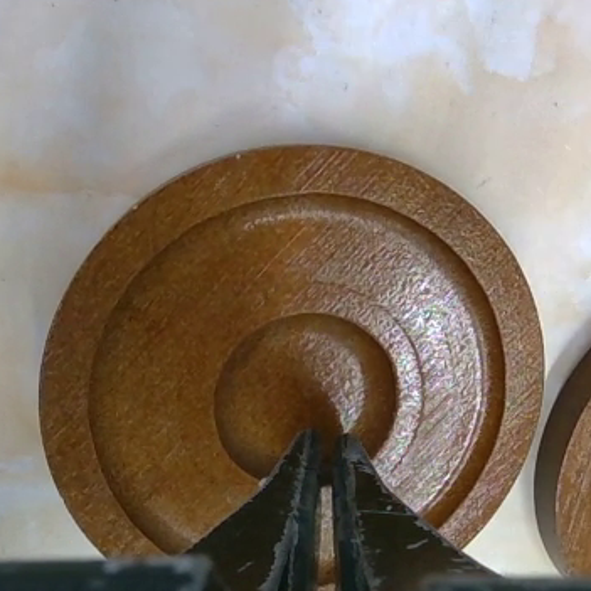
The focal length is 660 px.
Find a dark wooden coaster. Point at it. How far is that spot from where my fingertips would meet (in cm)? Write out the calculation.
Where the fingertips would meet: pixel (327, 451), depth ≈ 14.9 cm
Dark wooden coaster: pixel (293, 288), depth ≈ 13.5 cm
Forward = object depth − fingertip depth = 13.5 − 14.9 = -1.4 cm
Right of the fingertips ≈ -0.7 cm
Down from the fingertips ≈ -3.5 cm
Total distance = √(forward² + right² + down²) = √((-1.4)² + (-0.7)² + (-3.5)²) = 3.8 cm
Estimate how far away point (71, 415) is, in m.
0.133
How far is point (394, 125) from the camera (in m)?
0.137
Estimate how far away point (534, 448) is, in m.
0.169
